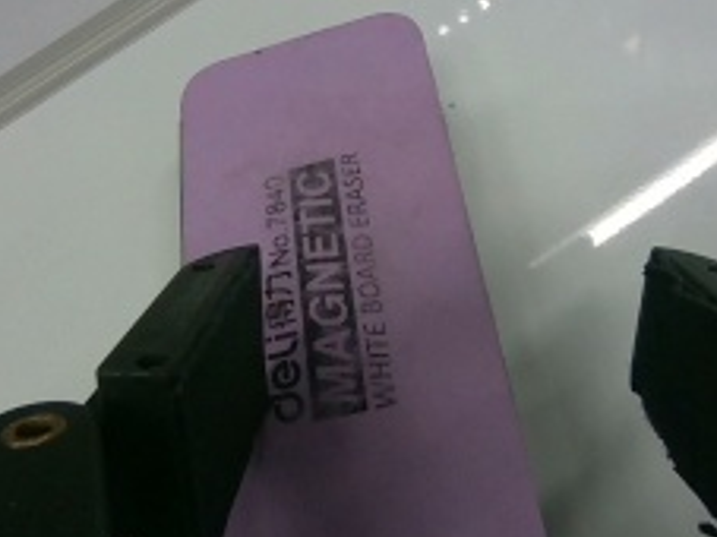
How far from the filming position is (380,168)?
11.0cm

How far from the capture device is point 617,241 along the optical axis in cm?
13.3

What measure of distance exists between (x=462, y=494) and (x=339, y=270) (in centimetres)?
3.6

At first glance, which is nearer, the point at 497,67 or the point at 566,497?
the point at 566,497

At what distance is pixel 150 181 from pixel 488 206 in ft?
0.27

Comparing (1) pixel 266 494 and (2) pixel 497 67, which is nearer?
(1) pixel 266 494

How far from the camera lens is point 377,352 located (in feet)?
0.31

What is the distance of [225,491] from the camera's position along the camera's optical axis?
79 mm

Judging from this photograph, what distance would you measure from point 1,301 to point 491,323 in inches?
4.98

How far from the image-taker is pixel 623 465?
0.12 m

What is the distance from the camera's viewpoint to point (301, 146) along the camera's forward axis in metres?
0.12

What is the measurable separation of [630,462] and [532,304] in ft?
0.11

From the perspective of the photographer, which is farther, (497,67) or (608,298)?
(497,67)

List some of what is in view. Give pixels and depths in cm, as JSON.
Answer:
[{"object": "purple eraser", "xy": [358, 323], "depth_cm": 9.7}]

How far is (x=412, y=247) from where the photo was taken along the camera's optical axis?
0.10 metres

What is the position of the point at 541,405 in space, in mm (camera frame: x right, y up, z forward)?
(33, -25, 123)

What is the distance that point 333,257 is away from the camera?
102mm

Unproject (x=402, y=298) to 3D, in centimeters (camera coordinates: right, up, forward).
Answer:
(0.6, -0.4, 9.7)
